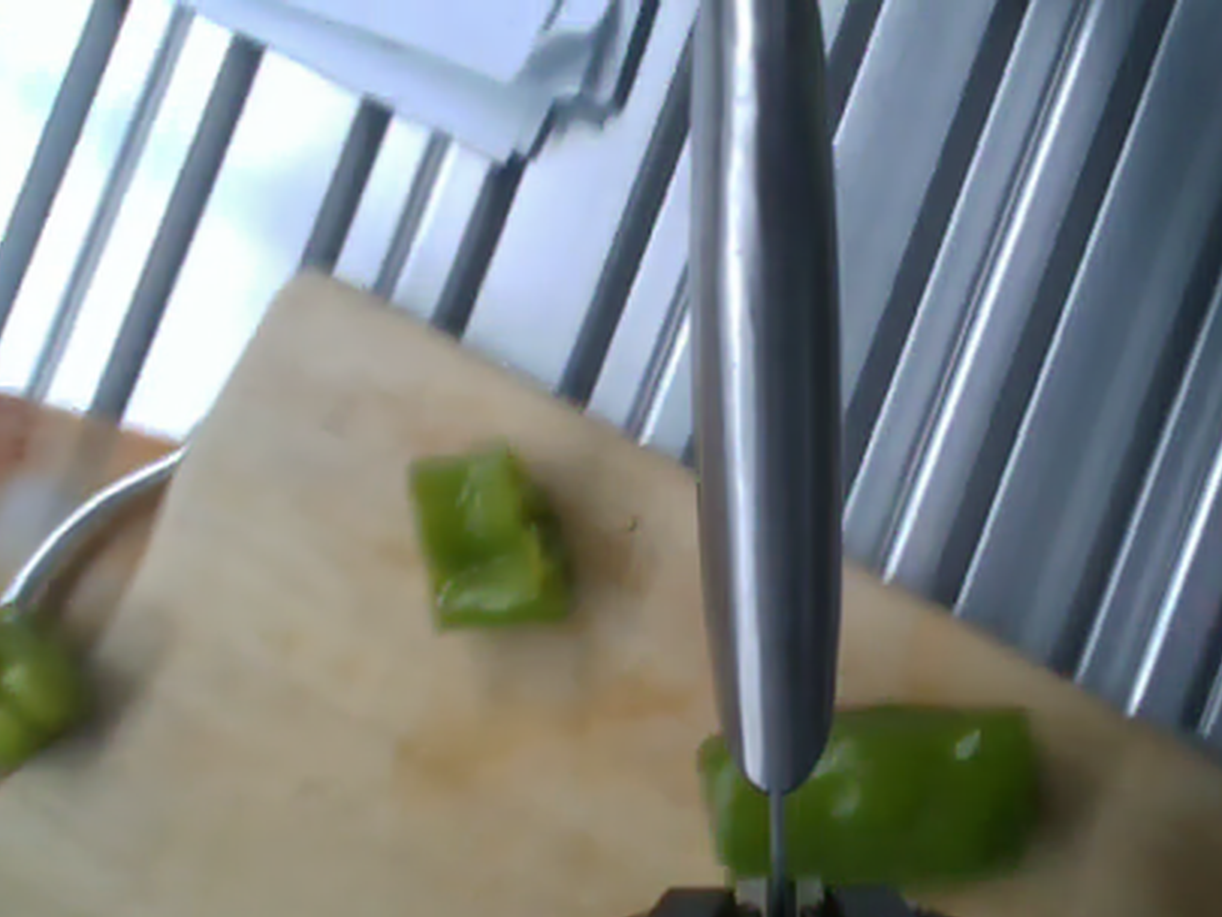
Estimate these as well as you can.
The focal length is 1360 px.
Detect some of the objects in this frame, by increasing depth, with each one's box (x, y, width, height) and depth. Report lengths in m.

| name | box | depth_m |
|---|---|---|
| green pepper piece | [697, 706, 341, 178] | 0.335 |
| green pepper piece | [410, 446, 160, 181] | 0.343 |

